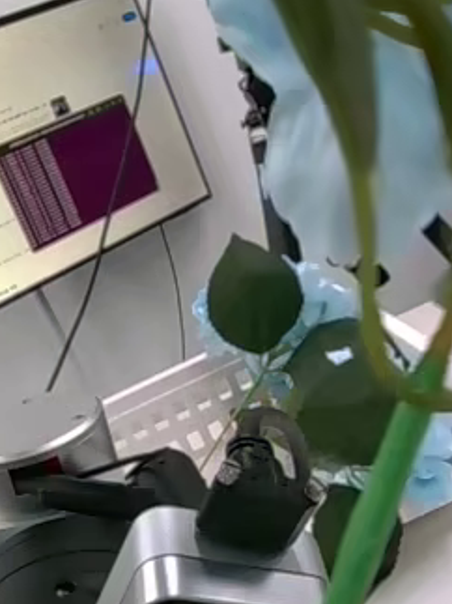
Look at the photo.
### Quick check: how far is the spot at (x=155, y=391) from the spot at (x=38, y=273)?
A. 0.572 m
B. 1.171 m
B. 1.171 m

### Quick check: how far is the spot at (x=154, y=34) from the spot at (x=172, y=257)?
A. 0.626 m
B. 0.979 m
A. 0.626 m

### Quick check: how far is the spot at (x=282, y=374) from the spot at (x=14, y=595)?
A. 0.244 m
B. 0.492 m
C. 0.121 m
B. 0.492 m

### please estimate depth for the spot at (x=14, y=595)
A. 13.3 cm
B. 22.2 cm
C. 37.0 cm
B. 22.2 cm

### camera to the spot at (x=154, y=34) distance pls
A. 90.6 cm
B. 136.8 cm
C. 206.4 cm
C. 206.4 cm

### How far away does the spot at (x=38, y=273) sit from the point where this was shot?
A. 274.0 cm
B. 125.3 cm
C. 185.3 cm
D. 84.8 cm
C. 185.3 cm

